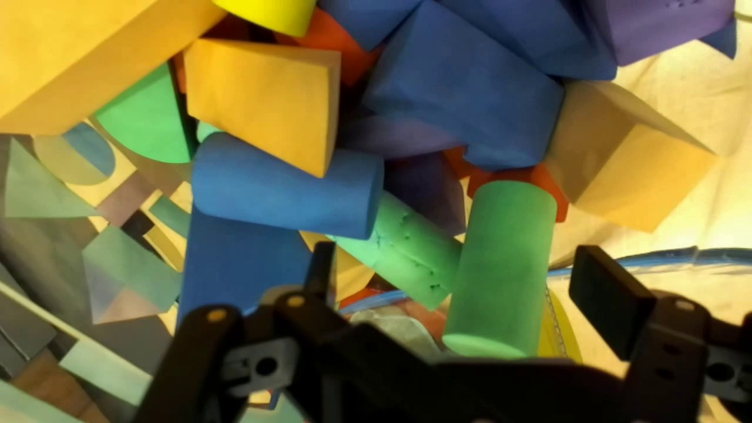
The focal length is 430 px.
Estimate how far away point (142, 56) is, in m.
0.183
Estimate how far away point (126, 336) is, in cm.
19.6
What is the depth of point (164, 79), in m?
0.210
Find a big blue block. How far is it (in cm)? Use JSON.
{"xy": [541, 28], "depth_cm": 17.1}
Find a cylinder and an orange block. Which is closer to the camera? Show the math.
Cylinder: at (492, 329), depth ≈ 16.2 cm
Orange block: at (327, 37), depth ≈ 19.8 cm
Depths: 16.2 < 19.8
Closer: cylinder
